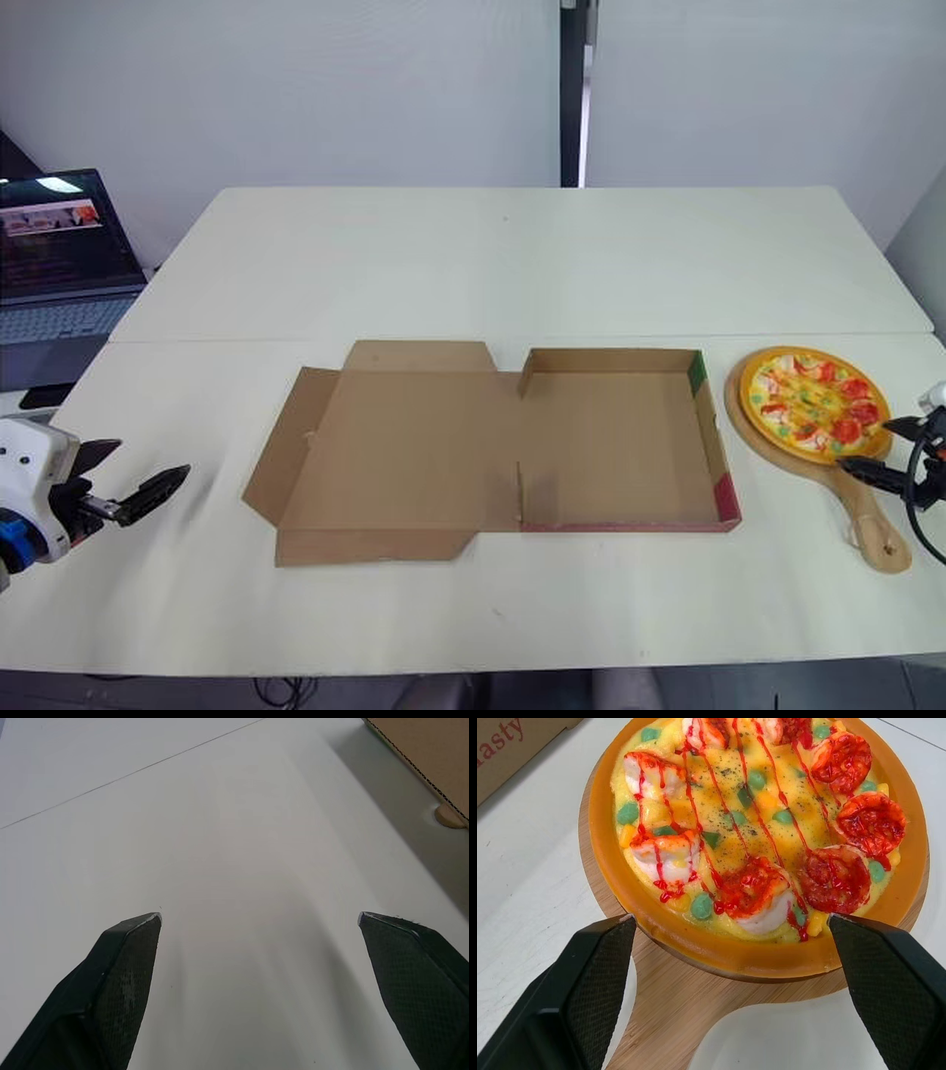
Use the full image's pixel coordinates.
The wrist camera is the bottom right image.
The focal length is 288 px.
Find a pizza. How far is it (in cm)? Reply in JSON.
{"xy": [755, 814], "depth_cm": 14.5}
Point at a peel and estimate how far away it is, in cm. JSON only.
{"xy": [696, 1011], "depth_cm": 12.9}
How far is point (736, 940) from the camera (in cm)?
12.3
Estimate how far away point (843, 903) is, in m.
0.12
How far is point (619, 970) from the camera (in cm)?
8.6
